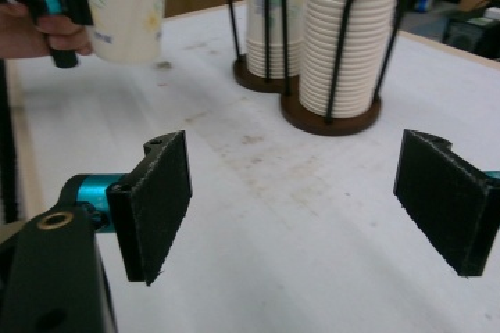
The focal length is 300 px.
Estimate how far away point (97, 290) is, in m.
0.05
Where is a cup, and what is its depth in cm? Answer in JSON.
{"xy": [125, 31], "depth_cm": 22.1}
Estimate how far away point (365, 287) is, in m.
0.18
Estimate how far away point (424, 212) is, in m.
0.10
